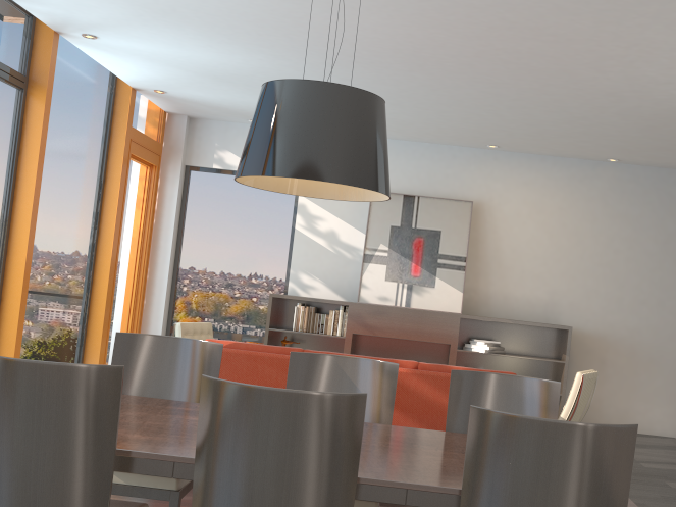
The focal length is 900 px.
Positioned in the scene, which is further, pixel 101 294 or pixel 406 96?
pixel 101 294

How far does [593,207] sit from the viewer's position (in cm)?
1054

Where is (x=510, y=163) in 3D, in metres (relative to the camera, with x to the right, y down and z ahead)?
(2.05, -1.07, 10.66)

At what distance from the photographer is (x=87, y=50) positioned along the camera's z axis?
8293 millimetres

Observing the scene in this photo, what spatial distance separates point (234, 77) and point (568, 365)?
4.70 m

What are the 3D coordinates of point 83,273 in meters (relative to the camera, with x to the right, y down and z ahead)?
(-2.58, 0.21, 9.41)

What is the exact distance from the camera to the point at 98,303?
377 inches

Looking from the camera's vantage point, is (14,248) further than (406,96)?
No

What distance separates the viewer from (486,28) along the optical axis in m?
6.13

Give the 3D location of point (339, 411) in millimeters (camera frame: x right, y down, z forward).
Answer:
(3, 434, 2482)

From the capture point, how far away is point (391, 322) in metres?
10.0

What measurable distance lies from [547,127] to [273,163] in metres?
6.49

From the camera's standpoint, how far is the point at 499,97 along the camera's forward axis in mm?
8050

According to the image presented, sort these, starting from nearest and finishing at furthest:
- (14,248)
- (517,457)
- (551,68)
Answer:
1. (517,457)
2. (551,68)
3. (14,248)

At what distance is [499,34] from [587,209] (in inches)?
189

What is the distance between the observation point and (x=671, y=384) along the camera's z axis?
33.9 ft

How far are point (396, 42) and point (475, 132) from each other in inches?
125

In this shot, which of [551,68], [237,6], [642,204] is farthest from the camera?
[642,204]

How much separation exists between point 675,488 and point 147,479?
496 cm

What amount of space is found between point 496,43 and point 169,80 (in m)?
3.84

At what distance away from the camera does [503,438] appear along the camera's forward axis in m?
2.42

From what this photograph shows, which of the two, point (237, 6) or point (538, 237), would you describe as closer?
point (237, 6)

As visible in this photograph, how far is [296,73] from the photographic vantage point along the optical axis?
8157 millimetres
